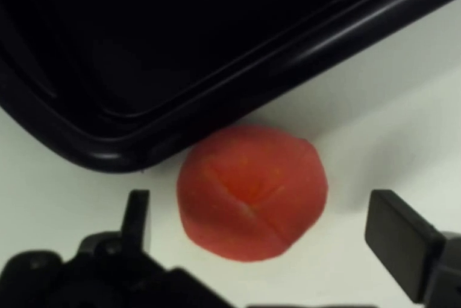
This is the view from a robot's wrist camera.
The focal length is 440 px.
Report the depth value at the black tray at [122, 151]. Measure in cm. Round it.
16 cm

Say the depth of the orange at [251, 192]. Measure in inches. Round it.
5 in

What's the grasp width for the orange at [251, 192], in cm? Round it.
5 cm

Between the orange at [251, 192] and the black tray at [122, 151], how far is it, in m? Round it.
0.05 m

